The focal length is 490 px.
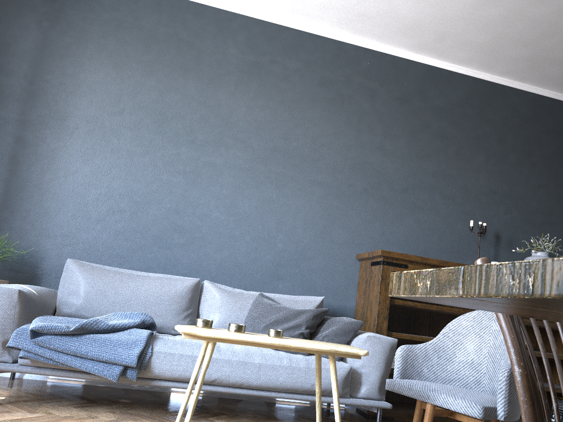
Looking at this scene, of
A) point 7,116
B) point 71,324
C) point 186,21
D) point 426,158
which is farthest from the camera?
point 426,158

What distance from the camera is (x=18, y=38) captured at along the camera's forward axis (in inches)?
138

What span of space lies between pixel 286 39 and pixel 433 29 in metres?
1.18

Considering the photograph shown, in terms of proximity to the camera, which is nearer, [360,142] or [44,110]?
[44,110]

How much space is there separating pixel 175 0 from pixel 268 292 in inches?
93.7

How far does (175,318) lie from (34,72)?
204cm

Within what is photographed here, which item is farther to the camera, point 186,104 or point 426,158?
point 426,158

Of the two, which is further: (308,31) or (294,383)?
(308,31)

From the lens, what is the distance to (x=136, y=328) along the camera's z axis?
2.69 m

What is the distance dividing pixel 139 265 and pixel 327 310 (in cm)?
138

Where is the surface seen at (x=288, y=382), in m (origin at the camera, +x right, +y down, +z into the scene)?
(0.04, 0.89, 2.63)

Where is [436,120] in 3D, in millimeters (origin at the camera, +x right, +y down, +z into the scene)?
(1344, -858, 4233)

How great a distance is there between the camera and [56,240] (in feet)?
11.0

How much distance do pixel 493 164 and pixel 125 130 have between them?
3109mm

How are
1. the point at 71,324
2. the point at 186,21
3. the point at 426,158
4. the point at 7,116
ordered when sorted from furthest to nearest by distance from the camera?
the point at 426,158 → the point at 186,21 → the point at 7,116 → the point at 71,324

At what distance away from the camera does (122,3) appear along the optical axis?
371cm

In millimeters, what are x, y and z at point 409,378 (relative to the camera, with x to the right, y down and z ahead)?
(645, 802, 2449)

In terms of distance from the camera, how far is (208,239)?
3607mm

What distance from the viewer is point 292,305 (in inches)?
131

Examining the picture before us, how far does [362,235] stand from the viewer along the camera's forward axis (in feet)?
12.8

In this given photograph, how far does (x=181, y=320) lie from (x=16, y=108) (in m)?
1.90

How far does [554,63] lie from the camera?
411 cm

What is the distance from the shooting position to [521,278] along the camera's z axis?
39 centimetres
